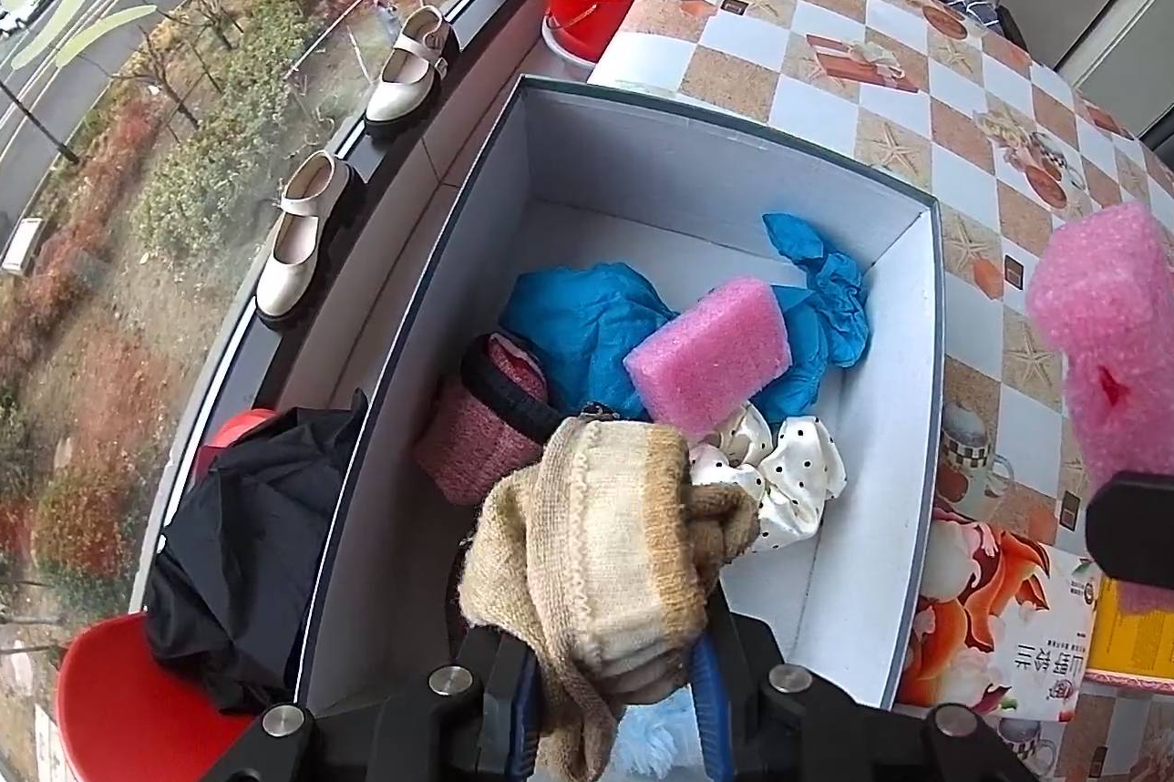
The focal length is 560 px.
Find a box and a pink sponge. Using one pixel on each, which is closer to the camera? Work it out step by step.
Box: at (582, 175), depth ≈ 27.3 cm
Pink sponge: at (704, 365), depth ≈ 21.8 cm
Comparison: 21.8 < 27.3
Answer: pink sponge
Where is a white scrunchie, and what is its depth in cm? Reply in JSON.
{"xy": [795, 471], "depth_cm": 22.0}
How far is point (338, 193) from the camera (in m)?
0.631
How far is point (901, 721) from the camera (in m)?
0.070
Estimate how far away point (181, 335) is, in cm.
108.7
